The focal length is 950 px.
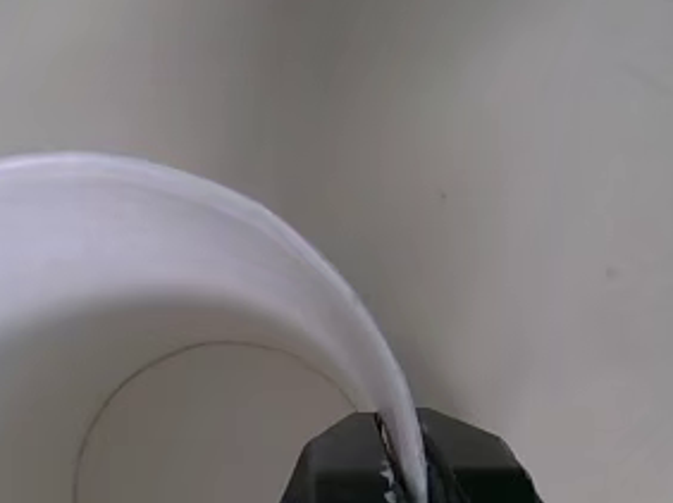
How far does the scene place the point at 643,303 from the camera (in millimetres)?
254

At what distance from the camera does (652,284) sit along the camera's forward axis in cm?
25.6

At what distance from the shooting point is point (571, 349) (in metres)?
0.250

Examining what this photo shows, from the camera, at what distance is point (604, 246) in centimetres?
26.1
